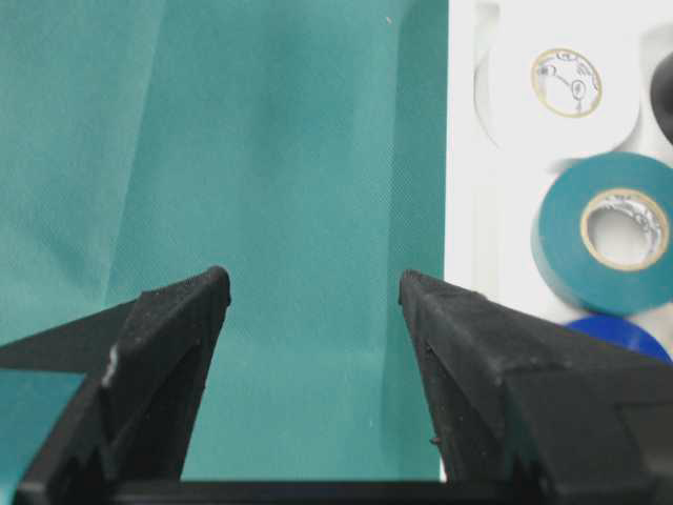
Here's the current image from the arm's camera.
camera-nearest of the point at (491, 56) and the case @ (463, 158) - the case @ (463, 158)
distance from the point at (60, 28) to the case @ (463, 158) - 18.2 centimeters
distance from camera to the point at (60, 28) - 29.6 centimeters
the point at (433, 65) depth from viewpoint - 32.8 centimeters
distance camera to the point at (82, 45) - 29.6 centimeters
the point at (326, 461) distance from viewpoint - 27.3 centimeters
